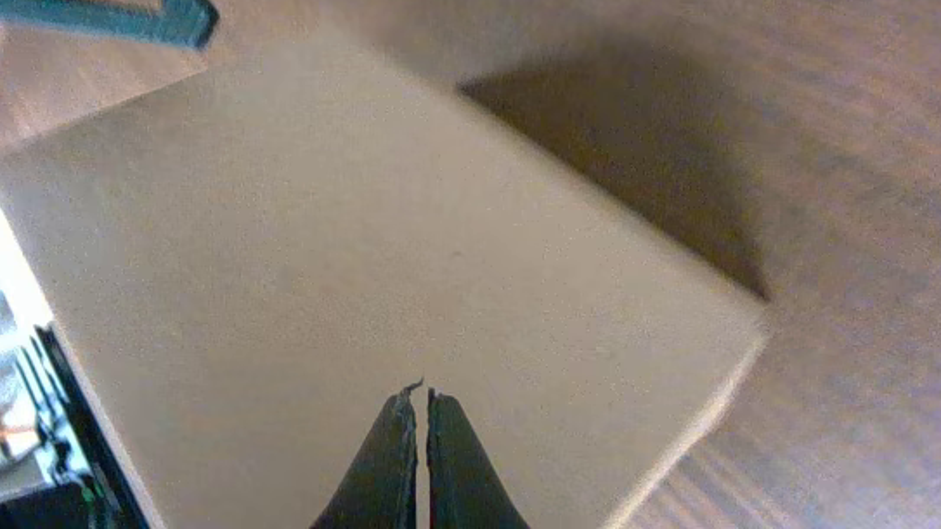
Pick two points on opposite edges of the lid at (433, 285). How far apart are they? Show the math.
Real size ≈ 24.8 cm
Edge pixels: (40, 285), (733, 285)
Apparent size = 733 − 40 = 693 px
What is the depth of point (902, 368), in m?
0.202
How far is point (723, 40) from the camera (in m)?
0.241
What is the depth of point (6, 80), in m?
0.669
